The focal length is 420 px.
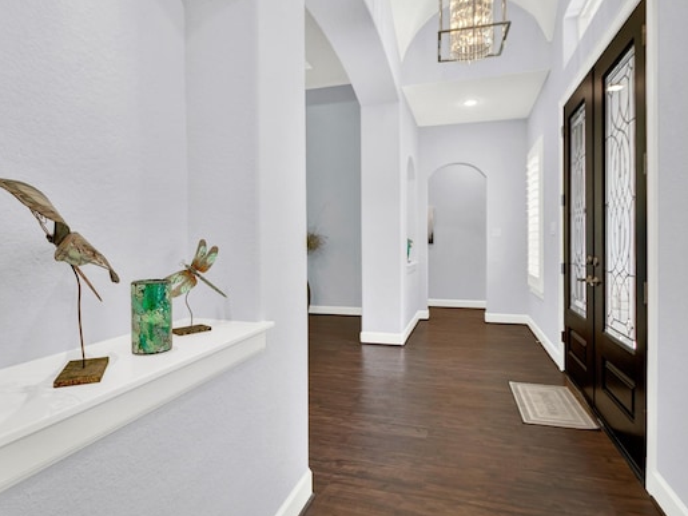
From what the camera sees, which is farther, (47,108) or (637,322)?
(637,322)

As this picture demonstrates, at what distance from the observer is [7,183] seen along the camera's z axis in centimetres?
73

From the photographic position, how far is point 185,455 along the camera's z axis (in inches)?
43.4

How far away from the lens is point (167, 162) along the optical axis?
139 centimetres

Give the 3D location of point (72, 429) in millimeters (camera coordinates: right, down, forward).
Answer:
(-482, 305, 754)

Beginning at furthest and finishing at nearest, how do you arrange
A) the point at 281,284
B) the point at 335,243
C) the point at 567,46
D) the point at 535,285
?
the point at 335,243
the point at 535,285
the point at 567,46
the point at 281,284

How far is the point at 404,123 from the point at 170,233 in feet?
12.6

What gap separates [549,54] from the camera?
396cm

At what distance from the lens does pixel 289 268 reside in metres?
1.68

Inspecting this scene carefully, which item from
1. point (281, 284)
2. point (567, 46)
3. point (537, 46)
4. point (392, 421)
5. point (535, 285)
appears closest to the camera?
point (281, 284)

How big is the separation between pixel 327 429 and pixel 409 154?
366 centimetres

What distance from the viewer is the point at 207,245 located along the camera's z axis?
4.79 ft

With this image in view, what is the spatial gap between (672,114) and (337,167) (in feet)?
16.3

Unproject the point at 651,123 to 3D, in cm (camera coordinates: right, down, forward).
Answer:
(136, -60, 181)

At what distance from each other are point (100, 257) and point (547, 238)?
425 centimetres

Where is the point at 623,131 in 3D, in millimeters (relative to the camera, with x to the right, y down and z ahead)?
(1520, -688, 2219)

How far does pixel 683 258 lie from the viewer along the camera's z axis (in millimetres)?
1587

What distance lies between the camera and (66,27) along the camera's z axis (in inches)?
40.1

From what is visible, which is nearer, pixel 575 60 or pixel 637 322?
pixel 637 322

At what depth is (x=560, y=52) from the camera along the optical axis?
11.5 ft

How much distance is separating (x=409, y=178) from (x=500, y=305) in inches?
85.1

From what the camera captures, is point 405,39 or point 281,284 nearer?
point 281,284

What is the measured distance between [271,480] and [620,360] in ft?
6.37
